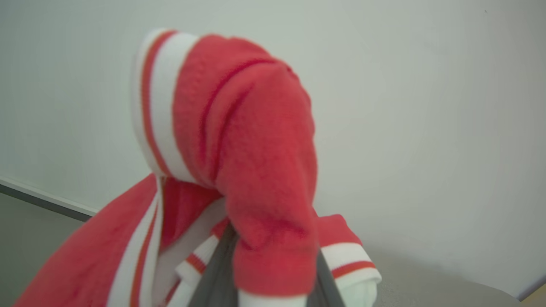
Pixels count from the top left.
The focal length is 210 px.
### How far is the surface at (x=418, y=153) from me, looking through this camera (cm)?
51.8 cm

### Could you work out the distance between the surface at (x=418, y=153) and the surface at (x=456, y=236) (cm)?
31.8 cm

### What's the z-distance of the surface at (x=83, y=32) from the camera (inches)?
18.6 in

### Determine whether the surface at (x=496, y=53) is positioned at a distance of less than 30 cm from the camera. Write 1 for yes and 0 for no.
0

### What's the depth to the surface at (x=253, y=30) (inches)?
17.5 in

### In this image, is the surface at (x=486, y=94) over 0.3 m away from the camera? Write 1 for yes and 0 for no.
1

